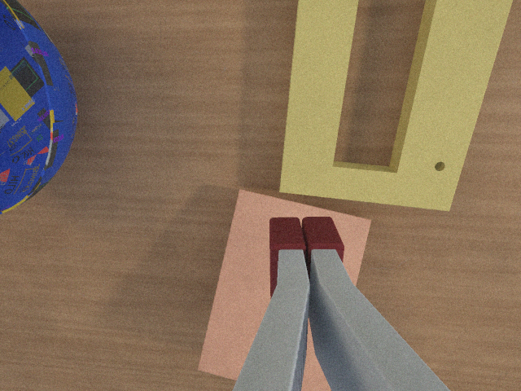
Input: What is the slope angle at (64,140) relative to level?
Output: 73 degrees.
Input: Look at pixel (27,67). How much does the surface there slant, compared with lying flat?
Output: 0 degrees.
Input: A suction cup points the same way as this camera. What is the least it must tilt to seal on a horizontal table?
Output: 20 degrees.
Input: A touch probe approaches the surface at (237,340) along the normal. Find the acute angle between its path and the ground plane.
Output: 71 degrees.
